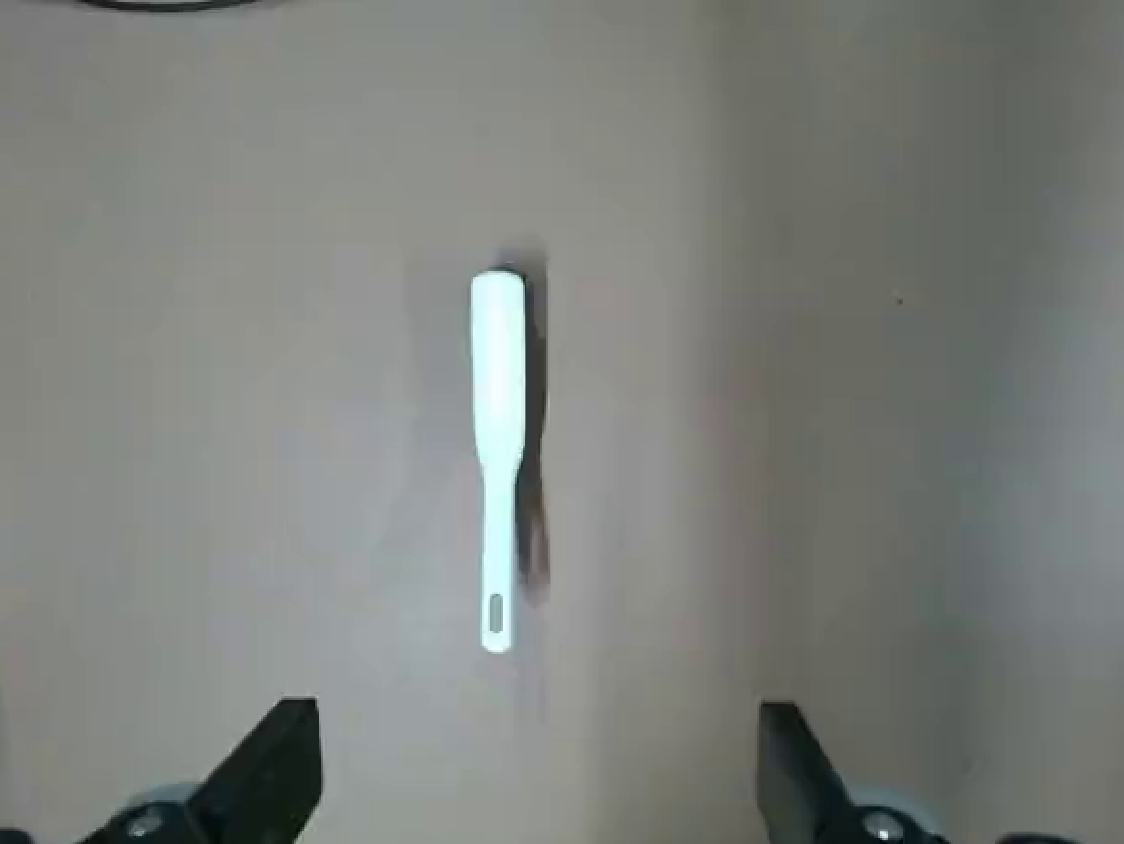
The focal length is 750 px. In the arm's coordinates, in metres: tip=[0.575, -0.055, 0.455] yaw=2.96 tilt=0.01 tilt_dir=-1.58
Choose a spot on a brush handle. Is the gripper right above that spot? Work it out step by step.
Brush handle: pixel (500, 481)
Spot straight below the gripper: (583, 469)
Gap right in the picture ≈ -0.061 m
Gap up in the picture ≈ -0.003 m
Picture right, in the arm's axes = (cos(yaw), sin(yaw)) = (cos(2.96), sin(2.96)) = (-0.984, 0.181)
Picture up, in the arm's axes = (-sin(yaw), cos(yaw)) = (-0.181, -0.984)
Move = gap right × picture right + gap up × picture up = -0.061 × (-0.984, 0.181) + (-0.003) × (-0.181, -0.984) = (0.061, -0.008) m
New position = tip + move = (0.575, -0.055) + (0.061, -0.008) = (0.636, -0.063) m
Length of the move = √(0.061² + (-0.008)²) = 0.062 m
Lined up (within 0.02 m)? 0.062 ≥ 0.02, so no
